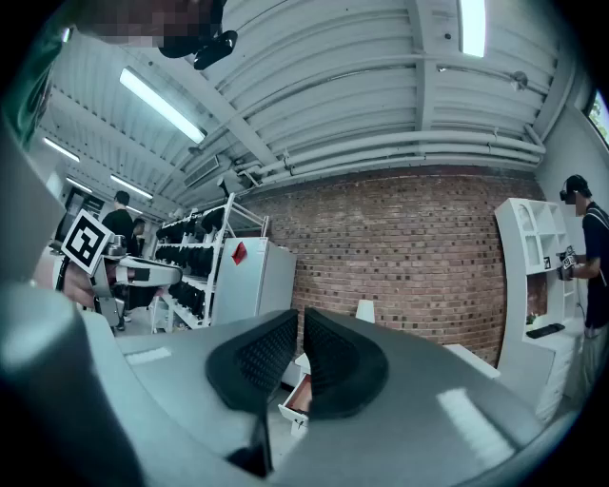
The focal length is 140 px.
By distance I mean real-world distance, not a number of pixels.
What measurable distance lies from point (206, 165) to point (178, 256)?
53.06 inches

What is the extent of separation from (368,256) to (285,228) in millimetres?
991

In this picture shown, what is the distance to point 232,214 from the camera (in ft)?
5.034

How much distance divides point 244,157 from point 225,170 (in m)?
0.351

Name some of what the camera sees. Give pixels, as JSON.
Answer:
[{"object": "person", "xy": [590, 254]}]

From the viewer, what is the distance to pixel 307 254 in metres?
1.519

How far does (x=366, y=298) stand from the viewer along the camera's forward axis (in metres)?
1.139

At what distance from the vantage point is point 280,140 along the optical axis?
1.647 m

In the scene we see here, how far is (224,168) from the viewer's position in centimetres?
183.2

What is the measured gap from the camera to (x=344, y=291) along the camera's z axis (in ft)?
4.064

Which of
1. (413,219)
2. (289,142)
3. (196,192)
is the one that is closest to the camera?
(413,219)

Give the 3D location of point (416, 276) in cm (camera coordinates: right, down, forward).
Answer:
(96.9, 33.1, 100.6)

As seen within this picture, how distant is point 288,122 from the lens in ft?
4.590

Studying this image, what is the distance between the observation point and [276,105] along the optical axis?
120.2cm

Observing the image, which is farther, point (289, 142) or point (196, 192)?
point (196, 192)

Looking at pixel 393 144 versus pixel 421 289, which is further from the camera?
pixel 393 144

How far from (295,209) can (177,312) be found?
1895mm

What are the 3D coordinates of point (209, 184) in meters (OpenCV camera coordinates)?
(-1.578, -0.917, 2.185)
